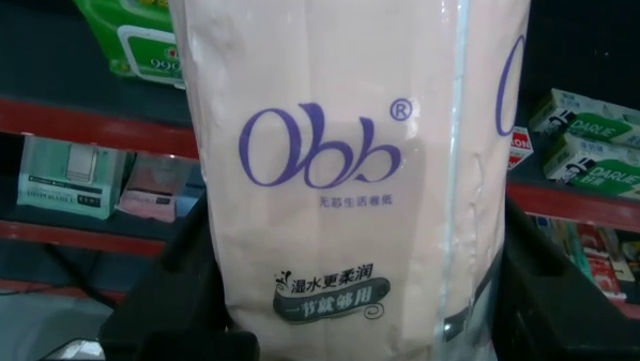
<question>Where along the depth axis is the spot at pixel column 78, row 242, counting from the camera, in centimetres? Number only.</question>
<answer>72.9</answer>
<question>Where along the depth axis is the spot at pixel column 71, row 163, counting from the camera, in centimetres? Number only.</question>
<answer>69.7</answer>
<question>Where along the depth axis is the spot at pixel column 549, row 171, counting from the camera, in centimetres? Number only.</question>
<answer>43.2</answer>
